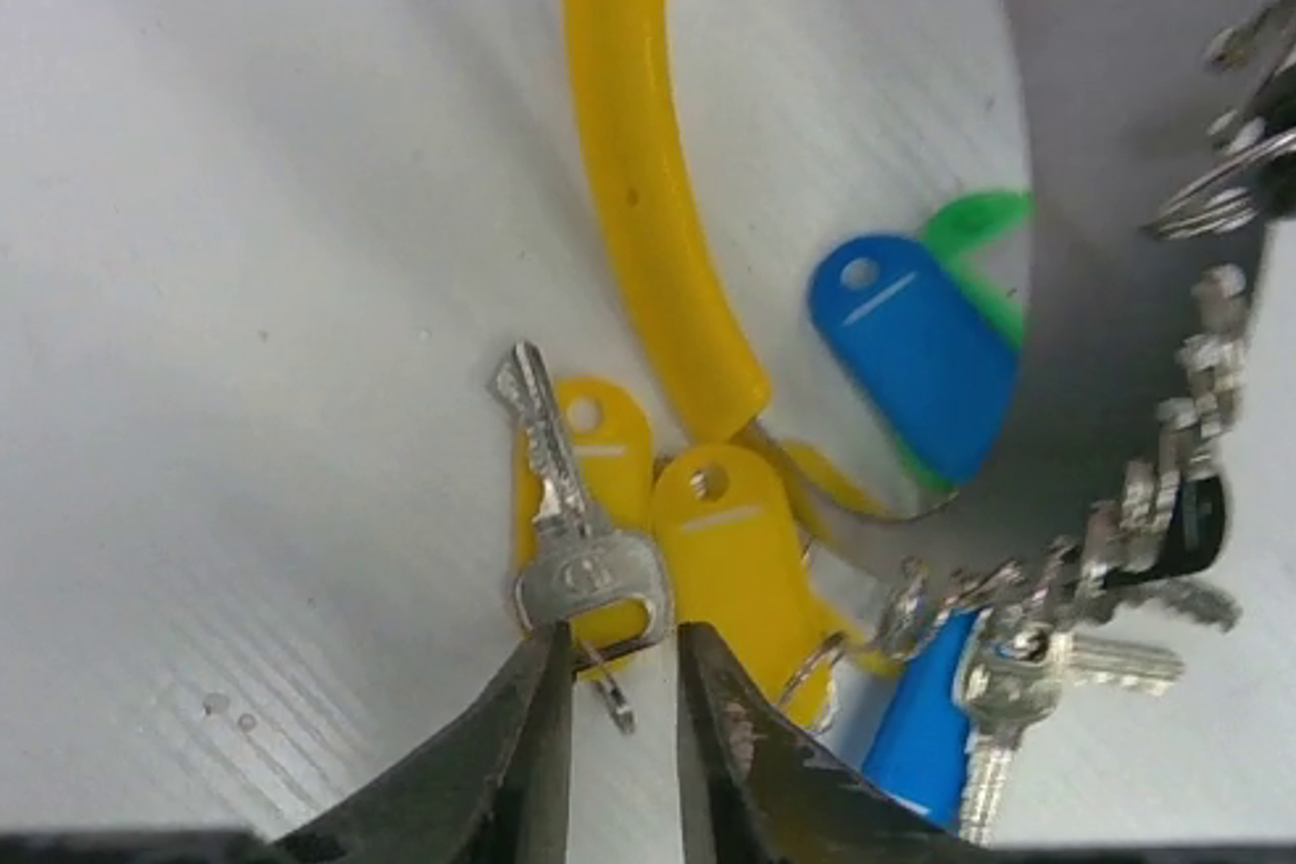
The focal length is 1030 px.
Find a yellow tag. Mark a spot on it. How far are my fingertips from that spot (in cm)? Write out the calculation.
Where the fingertips would meet: pixel (621, 644), depth ≈ 14.9 cm
Yellow tag: pixel (723, 528), depth ≈ 16.4 cm
Ahead = object depth - fingertip depth = 16.4 - 14.9 = 1.5 cm
Right of the fingertips ≈ 1.6 cm
Down from the fingertips ≈ -1.7 cm
Straight-line distance = √(ahead² + right² + down²) = √(1.5² + 1.6² + (-1.7)²) = 2.8 cm
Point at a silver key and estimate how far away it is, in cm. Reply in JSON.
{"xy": [583, 567], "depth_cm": 15.7}
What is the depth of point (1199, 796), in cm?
18.6
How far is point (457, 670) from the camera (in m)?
0.162
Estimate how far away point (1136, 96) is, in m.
0.107
